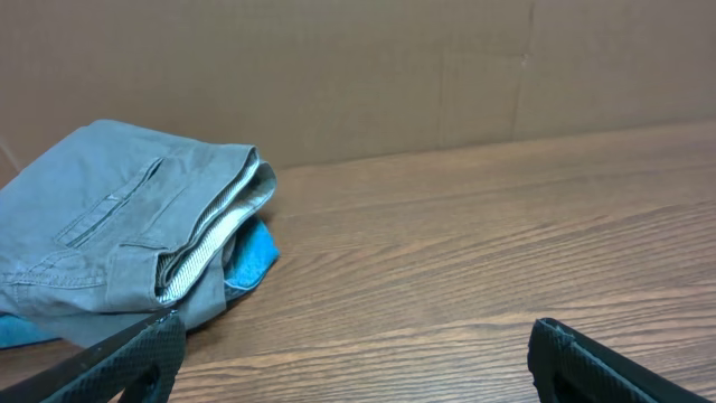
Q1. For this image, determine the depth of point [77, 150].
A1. 399 millimetres

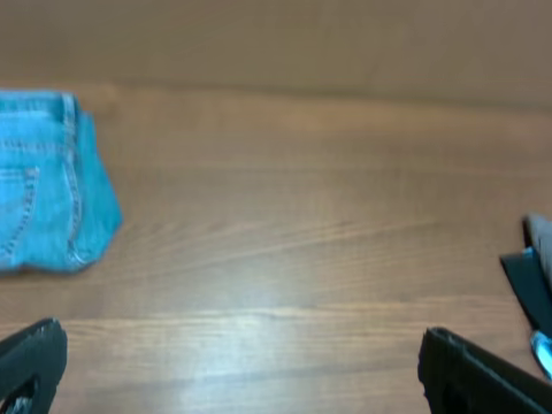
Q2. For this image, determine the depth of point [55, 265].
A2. 388 millimetres

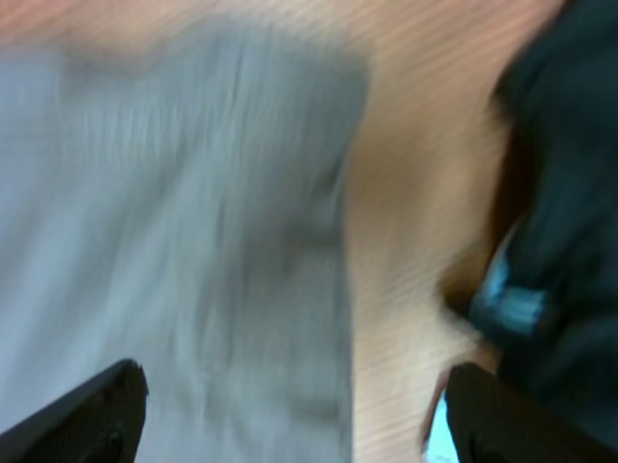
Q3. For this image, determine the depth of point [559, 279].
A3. 202 millimetres

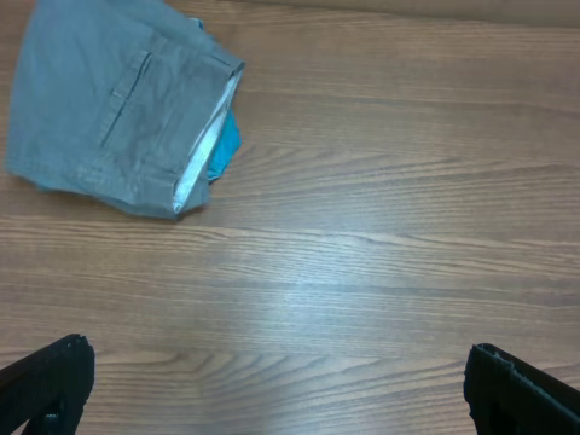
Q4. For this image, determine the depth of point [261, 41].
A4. 613 millimetres

